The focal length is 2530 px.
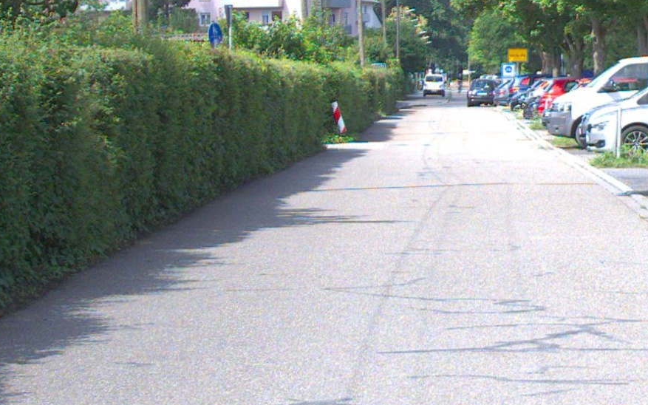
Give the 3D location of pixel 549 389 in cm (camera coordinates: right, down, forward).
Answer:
(108, 89, 1209)

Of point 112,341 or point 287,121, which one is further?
point 287,121

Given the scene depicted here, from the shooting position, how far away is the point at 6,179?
624 inches

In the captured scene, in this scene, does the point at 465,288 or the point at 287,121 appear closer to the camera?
the point at 465,288

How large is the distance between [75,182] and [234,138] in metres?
10.6

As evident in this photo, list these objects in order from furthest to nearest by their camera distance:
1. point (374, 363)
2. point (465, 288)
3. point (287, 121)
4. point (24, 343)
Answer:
point (287, 121), point (465, 288), point (24, 343), point (374, 363)

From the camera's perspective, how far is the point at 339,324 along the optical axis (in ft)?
49.6

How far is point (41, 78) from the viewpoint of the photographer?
16.9 m

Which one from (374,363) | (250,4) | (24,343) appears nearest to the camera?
(374,363)

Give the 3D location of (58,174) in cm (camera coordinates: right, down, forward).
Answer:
(-187, -20, 1798)

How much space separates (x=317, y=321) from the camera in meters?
15.1

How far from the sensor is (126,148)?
801 inches

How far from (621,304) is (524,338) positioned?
2168 mm

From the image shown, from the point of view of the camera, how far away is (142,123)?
20963 millimetres

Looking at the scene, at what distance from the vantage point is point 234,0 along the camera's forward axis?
188 feet

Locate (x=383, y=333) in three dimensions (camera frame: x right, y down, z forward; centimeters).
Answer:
(34, 75, 1458)

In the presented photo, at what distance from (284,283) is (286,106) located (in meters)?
19.1

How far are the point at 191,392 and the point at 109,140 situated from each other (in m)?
7.78

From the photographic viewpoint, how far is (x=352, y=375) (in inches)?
498

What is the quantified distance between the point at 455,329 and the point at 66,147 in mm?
4334

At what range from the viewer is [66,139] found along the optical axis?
18.0 meters

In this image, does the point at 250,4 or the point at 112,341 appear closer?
the point at 112,341

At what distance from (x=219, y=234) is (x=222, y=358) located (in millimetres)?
9388
